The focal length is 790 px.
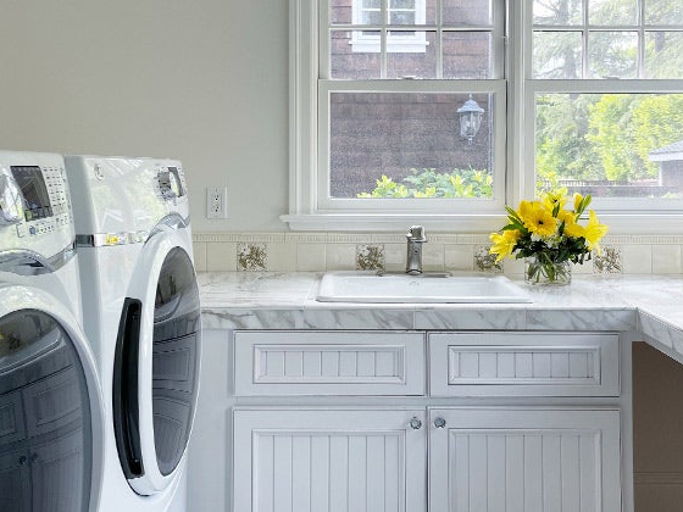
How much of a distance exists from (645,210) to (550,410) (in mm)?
1020

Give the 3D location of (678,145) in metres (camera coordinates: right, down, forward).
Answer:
(1.14, -0.37, 2.66)

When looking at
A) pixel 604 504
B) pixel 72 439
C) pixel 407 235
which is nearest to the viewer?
pixel 72 439

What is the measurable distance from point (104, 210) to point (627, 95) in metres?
2.01

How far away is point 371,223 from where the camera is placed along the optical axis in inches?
104

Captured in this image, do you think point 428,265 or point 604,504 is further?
point 428,265

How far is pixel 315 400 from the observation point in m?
1.96

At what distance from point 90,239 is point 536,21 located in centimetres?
195

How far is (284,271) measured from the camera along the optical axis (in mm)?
2664

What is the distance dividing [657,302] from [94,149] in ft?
5.93

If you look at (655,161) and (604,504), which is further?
(655,161)

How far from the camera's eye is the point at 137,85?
264 cm

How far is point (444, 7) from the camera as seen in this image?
268cm

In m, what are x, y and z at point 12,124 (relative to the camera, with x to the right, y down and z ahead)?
(-1.09, -0.43, 2.65)

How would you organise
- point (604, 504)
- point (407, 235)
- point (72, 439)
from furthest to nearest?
point (407, 235) → point (604, 504) → point (72, 439)

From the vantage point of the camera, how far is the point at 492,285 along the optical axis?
2.43 m

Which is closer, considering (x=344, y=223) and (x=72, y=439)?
(x=72, y=439)

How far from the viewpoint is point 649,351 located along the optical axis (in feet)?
8.36

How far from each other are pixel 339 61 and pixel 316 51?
0.09 metres

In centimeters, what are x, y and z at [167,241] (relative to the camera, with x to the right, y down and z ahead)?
(-32, -3, 147)

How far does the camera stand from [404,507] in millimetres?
1961

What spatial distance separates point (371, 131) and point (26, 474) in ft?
6.42

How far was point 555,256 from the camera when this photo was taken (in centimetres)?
230
